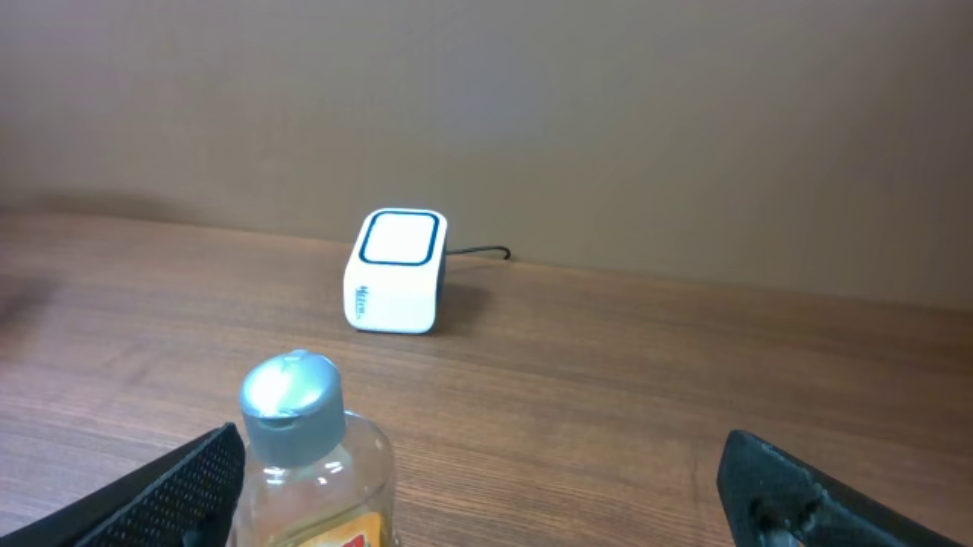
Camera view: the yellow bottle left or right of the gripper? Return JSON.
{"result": "left"}
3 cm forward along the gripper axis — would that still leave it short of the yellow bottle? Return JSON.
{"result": true}
